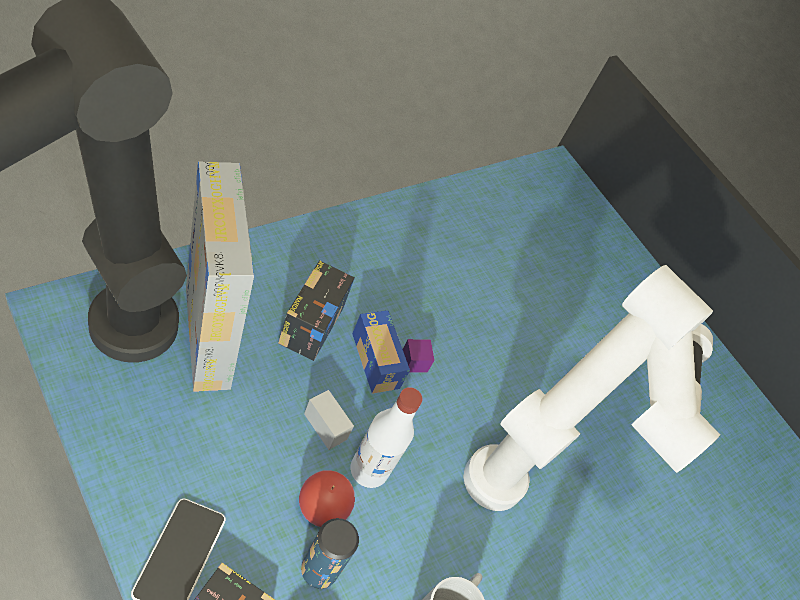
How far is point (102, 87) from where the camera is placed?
0.791 m

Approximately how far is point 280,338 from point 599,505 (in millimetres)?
573

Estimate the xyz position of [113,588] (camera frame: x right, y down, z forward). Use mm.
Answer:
(-569, 573, 1638)

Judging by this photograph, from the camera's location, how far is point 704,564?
4.268ft

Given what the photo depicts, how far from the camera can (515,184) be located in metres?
1.684

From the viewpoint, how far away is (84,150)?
0.909 m

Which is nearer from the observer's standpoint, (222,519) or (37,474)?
(222,519)

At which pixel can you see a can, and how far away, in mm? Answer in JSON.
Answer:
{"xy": [329, 552], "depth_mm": 1019}

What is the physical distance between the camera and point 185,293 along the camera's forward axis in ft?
4.371

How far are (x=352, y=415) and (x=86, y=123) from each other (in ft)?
2.086

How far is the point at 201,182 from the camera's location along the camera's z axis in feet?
3.552

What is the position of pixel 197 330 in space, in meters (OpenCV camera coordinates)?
(-0.284, 0.043, 1.155)

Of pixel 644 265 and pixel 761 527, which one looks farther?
pixel 644 265

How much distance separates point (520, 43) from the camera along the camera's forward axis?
3.053 m

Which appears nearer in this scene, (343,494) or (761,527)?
(343,494)

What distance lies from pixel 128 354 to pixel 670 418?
2.510 ft

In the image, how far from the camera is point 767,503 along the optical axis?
1.399 m

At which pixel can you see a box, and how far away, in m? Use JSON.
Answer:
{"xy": [380, 351], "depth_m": 1.293}

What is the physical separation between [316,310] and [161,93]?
0.496m
